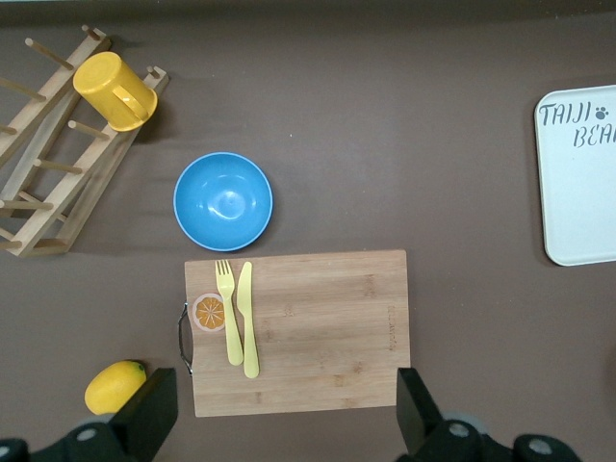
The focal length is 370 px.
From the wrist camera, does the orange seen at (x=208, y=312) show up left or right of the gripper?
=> left
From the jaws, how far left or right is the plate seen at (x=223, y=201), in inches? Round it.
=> left: 5 inches
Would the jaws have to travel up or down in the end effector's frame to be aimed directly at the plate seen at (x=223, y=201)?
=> up
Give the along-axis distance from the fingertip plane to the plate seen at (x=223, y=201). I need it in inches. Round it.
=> 16 inches
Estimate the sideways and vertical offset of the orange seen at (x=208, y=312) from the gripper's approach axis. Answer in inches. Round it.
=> left: 6 inches and down: 3 inches
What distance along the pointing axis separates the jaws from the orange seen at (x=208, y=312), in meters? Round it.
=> 0.38 meters
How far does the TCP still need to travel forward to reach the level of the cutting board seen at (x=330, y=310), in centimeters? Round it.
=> 39 centimeters
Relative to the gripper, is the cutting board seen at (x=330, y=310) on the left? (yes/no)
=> no
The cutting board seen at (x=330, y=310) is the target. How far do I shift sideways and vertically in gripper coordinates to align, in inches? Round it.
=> right: 2 inches and down: 3 inches
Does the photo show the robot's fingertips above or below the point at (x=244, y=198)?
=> below
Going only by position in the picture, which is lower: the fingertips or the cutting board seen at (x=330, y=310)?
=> the fingertips
